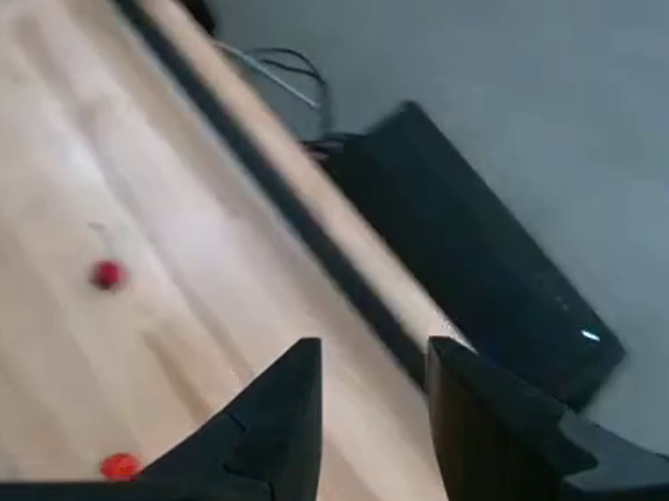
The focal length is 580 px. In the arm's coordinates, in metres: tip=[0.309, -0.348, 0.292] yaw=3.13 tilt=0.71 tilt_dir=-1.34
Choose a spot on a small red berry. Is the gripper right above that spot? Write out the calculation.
Small red berry: at (120, 466)
Going straight down, the gripper lands at: (428, 429)
Error right in the picture ≈ -0.219 m
Error up in the picture ≈ -0.027 m
Picture right, in the arm's axes = (cos(yaw), sin(yaw)) = (cos(3.13), sin(3.13)) = (-1.000, 0.012)
Picture up, in the arm's axes = (-sin(yaw), cos(yaw)) = (-0.012, -1.000)
Move = error right × picture right + error up × picture up = -0.219 × (-1.000, 0.012) + (-0.027) × (-0.012, -1.000) = (0.219, 0.024) m
Goal = tip + move = (0.309, -0.348) + (0.219, 0.024) = (0.528, -0.324) m
Distance to move = √(0.219² + 0.024²) = 0.220 m
Lined up (within 0.02 m)? 0.220 ≥ 0.02, so no
